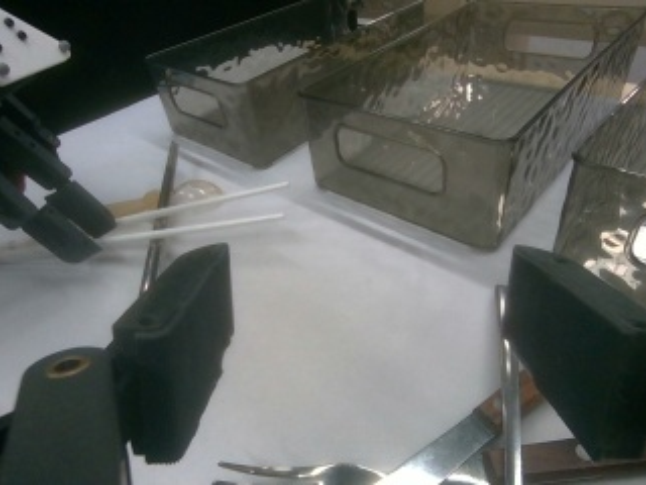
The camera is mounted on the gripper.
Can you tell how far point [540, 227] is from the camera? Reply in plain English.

Its depth is about 28.0 centimeters.

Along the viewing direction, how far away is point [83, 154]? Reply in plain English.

44.9 centimeters from the camera.

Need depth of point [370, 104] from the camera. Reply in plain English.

Depth: 36.5 centimeters.

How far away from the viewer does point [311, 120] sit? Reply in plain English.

The depth is 30.6 centimeters.

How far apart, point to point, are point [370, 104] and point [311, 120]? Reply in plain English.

My estimate is 8.2 centimeters.

